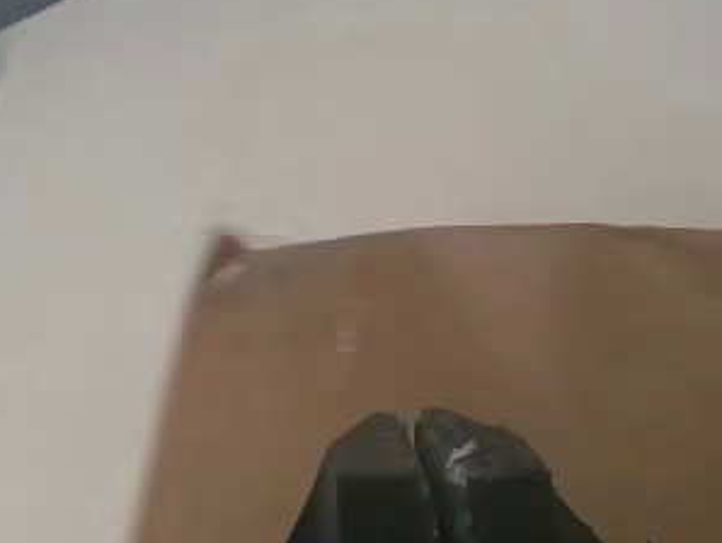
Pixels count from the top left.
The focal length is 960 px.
Measure how far the point at (18, 66) and the point at (434, 427) are from each other. Measure in inches. Just the number.
24.5

The point at (8, 88) farther than the point at (434, 427) by? Measure in inches. Just the number.
21.3

What's the straight distance from the point at (476, 425) over to the point at (8, 88)? Measure in inches. Just the number.
23.7

Which is closest to the camera between the point at (18, 66) and the point at (476, 425)?
point at (476, 425)

